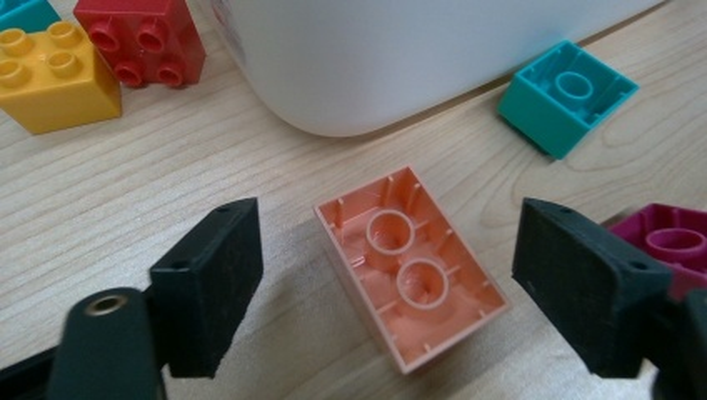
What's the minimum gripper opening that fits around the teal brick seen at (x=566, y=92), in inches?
Roughly 1.5 in
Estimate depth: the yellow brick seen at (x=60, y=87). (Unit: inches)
Roughly 4.8 in
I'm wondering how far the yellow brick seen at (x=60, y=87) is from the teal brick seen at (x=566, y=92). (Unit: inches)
Roughly 6.9 in
